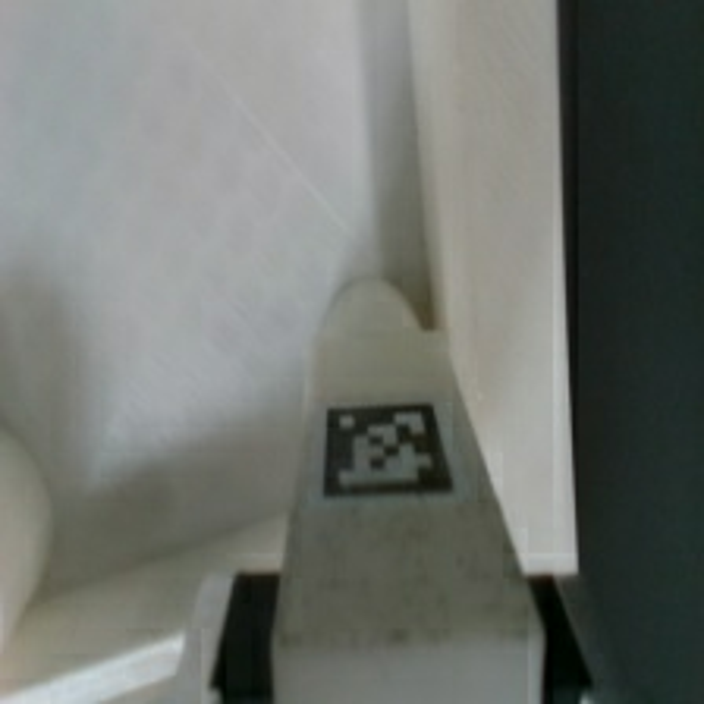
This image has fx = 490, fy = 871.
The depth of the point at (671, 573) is 0.15 metres.
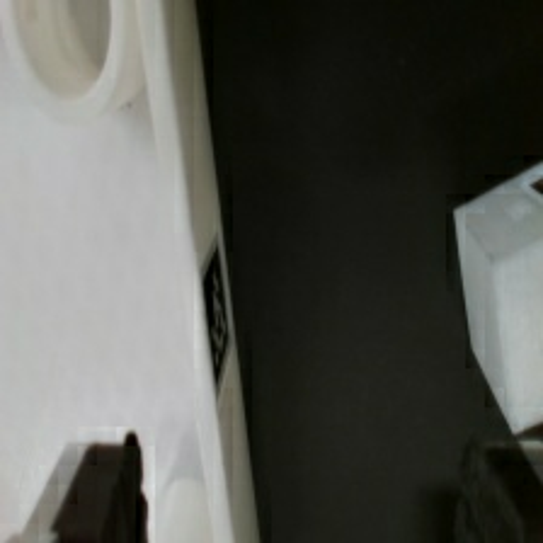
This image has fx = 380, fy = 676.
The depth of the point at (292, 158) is 0.13 metres.
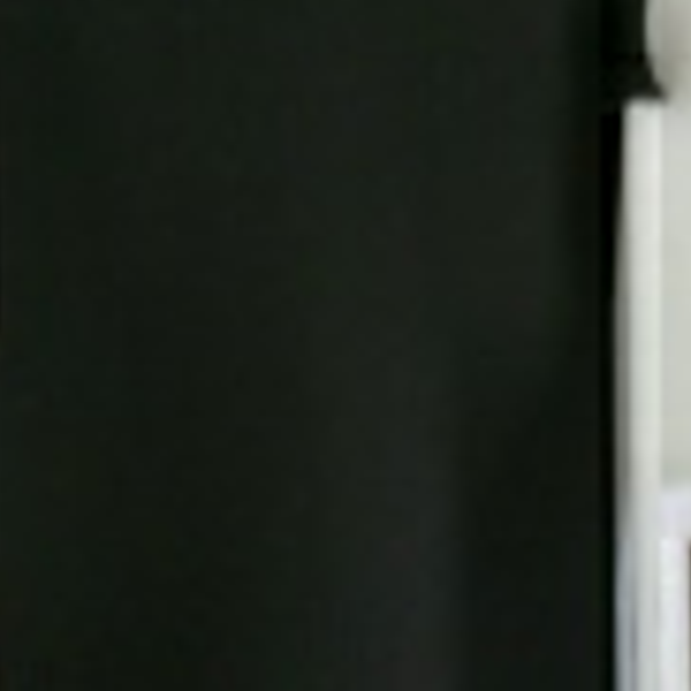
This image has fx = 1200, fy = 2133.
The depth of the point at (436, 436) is 0.13 metres.
